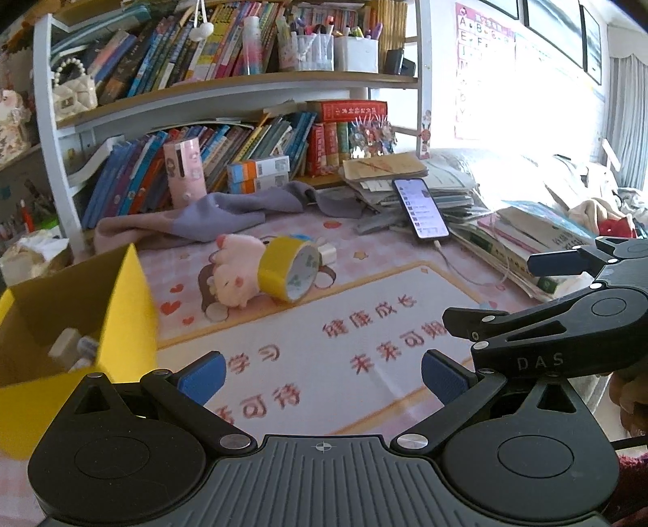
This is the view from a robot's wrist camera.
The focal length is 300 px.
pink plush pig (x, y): <233, 276>
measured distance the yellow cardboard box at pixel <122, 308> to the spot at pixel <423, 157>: 823 millimetres
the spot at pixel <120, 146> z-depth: 544 millimetres
